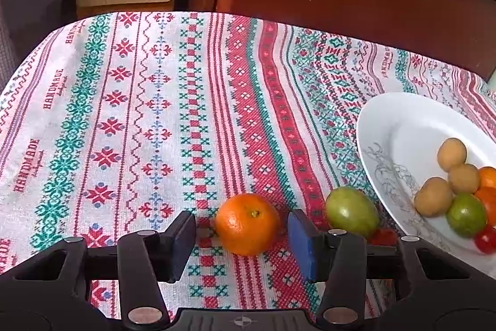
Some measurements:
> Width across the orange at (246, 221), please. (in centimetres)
Roughly 3.1cm
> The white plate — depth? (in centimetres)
Roughly 27.1cm
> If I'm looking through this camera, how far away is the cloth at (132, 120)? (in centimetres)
Roughly 22.0cm
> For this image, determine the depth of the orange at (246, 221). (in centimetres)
Roughly 15.7cm
